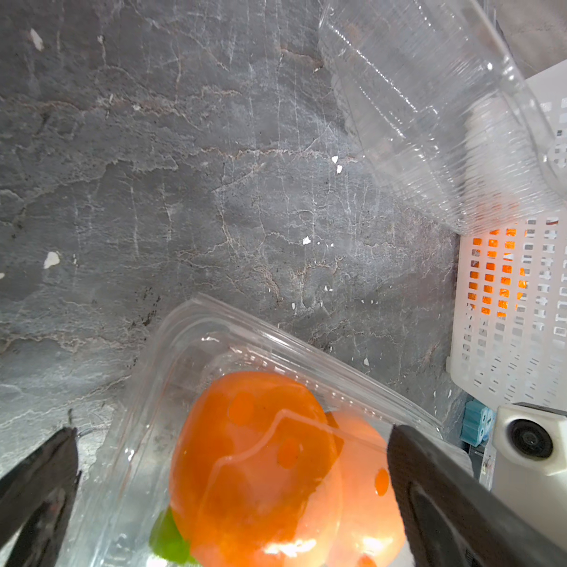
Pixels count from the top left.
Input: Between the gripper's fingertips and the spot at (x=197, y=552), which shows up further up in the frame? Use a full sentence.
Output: The gripper's fingertips are further up in the frame.
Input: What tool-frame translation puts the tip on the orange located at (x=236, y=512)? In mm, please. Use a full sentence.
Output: The fingertips need to go 0 millimetres to the left, 29 millimetres down and 1 millimetre back.
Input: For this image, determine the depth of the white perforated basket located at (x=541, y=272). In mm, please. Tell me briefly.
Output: I'd estimate 265 millimetres.
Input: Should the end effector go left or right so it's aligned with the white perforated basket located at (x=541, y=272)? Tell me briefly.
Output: right
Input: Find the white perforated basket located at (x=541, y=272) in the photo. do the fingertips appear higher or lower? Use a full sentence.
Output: In the photo, the fingertips appear lower than the white perforated basket located at (x=541, y=272).
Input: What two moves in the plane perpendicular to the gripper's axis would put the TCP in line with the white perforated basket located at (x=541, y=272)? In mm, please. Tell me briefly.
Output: Shift 255 millimetres to the right and 33 millimetres down.
